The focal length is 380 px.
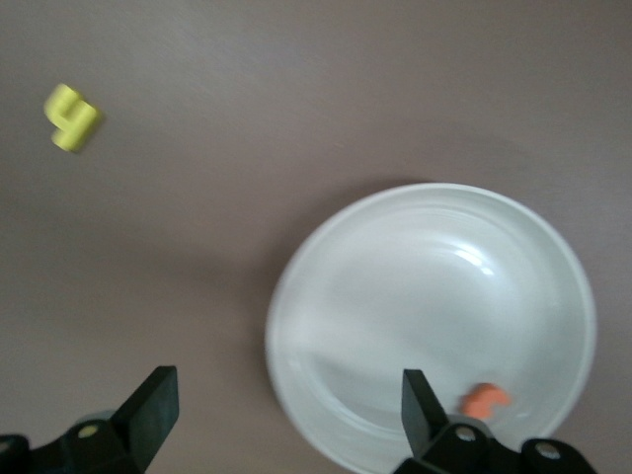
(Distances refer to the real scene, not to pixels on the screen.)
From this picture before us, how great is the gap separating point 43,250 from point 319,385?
206 millimetres

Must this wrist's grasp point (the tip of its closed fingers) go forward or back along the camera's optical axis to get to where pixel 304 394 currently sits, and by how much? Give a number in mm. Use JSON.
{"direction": "forward", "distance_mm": 87}

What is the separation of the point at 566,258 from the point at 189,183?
0.773 ft

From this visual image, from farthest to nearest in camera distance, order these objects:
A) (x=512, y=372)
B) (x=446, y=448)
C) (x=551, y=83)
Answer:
(x=512, y=372) → (x=551, y=83) → (x=446, y=448)

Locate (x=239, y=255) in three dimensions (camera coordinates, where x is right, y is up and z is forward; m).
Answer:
(-0.052, -0.011, 0.252)

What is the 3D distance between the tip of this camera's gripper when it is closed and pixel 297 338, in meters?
0.083

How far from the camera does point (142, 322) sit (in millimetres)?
262

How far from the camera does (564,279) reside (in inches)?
9.06

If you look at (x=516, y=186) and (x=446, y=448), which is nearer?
(x=446, y=448)

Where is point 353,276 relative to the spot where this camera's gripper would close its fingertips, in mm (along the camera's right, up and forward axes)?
(33, 35, 82)

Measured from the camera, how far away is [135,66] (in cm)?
23.4

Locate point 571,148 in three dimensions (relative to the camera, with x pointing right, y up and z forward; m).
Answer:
(0.158, 0.056, 0.237)

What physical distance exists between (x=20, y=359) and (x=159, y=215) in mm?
148

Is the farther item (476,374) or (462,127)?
(476,374)

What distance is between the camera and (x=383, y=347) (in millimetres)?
254

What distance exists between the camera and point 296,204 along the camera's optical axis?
0.246 metres

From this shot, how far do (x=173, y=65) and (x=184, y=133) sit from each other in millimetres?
41

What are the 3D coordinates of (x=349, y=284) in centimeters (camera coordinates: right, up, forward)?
(2.0, -3.0, 24.7)

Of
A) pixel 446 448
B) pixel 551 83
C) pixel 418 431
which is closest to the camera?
pixel 446 448

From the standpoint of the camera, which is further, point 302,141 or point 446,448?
point 302,141

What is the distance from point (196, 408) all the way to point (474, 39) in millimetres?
305

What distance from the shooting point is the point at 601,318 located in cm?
25.4

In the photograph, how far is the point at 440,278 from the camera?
0.247m

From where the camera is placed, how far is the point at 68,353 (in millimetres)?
267

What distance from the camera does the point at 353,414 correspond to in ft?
0.853

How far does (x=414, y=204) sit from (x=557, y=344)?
5.10 inches

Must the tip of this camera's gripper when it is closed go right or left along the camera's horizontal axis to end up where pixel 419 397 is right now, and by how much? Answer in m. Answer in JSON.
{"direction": "right", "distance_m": 0.044}
